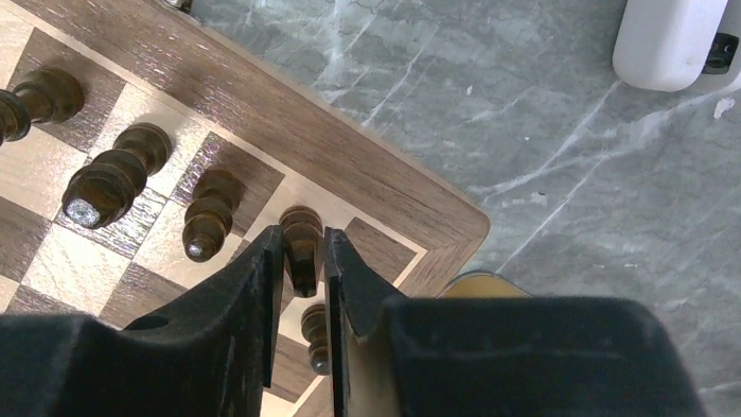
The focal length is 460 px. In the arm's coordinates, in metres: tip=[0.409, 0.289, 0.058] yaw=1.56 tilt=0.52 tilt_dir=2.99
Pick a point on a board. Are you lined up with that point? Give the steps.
Board: pixel (3, 4)
Going straight down, the gripper lands at: (303, 218)
Error right in the image ≈ -0.089 m
Error up in the image ≈ 0.071 m
Image right, in the arm's axes = (cos(yaw), sin(yaw)) = (cos(1.56), sin(1.56)) = (0.011, 1.000)
Image up, in the arm's axes = (-sin(yaw), cos(yaw)) = (-1.000, 0.011)
Move = error right × image right + error up × image up = -0.089 × (0.011, 1.000) + 0.071 × (-1.000, 0.011) = (-0.072, -0.088) m
New position = tip + move = (0.409, 0.289) + (-0.072, -0.088) = (0.337, 0.201) m
Distance to move = √((-0.072)² + (-0.088)²) = 0.114 m
Lined up (within 0.02 m)? 0.114 ≥ 0.02, so no
